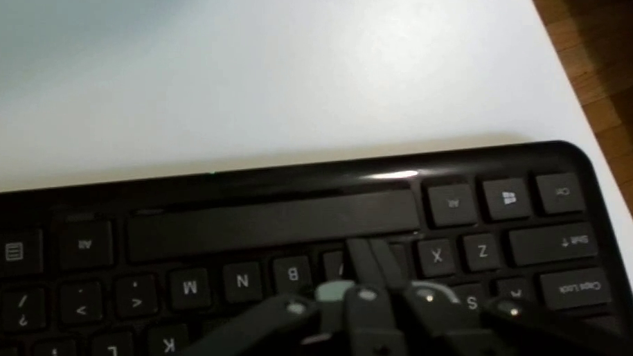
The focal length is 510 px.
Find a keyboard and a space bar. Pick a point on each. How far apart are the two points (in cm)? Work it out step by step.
Keyboard: pixel (19, 296), depth ~ 17.9 cm
Space bar: pixel (173, 235), depth ~ 19.0 cm
Offset in the image plane ~ 5.6 cm
Depth offset = 19.0 - 17.9 = 1.1 cm
Distance = sqrt(offset in the image plane**2 + depth offset**2) = sqrt(5.6**2 + 1.1**2) = 5.7 cm
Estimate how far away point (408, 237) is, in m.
0.201
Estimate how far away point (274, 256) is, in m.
0.193
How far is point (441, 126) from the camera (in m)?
0.227
